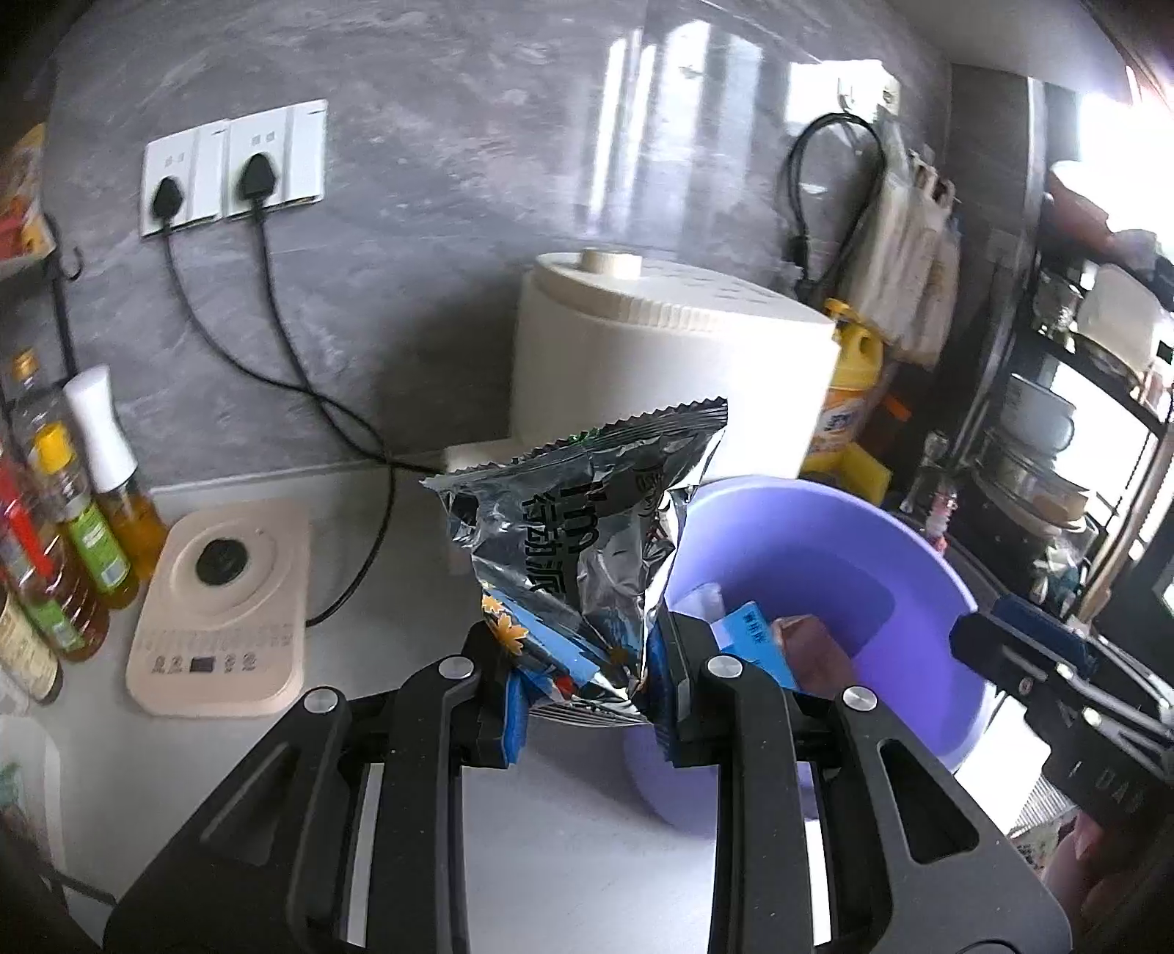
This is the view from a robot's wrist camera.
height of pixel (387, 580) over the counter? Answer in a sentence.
Relative to the counter, the height of pixel (387, 580) is 0.0 cm.
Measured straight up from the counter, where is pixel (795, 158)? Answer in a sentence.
Relative to the counter, the height of pixel (795, 158) is 40.4 cm.
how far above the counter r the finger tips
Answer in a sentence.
To bring its tips level with the counter, the hand must descend 19.6 cm.
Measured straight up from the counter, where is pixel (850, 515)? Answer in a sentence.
Measured up from the counter, pixel (850, 515) is at 15.6 cm.
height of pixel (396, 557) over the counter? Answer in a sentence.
Pixel (396, 557) is 0.0 cm above the counter.
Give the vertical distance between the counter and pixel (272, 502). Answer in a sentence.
Relative to the counter, the height of pixel (272, 502) is 2.9 cm.
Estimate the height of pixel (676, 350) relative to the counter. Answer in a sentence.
Relative to the counter, the height of pixel (676, 350) is 23.4 cm.
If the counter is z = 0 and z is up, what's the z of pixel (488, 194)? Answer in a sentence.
Measured up from the counter, pixel (488, 194) is at 29.7 cm.
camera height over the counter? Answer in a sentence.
The lens's height over the counter is 29.7 cm.
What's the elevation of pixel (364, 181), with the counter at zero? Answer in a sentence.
Pixel (364, 181) is 31.3 cm above the counter.
